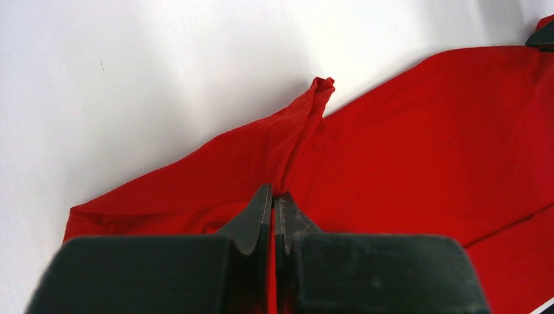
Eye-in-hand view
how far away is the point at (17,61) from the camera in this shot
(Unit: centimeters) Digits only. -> 20
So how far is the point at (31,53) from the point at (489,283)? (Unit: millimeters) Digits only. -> 505
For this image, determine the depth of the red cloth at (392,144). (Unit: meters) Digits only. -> 0.30
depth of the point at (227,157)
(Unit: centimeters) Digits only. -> 24
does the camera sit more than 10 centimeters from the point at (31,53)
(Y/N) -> Y.
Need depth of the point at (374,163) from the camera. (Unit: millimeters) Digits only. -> 290
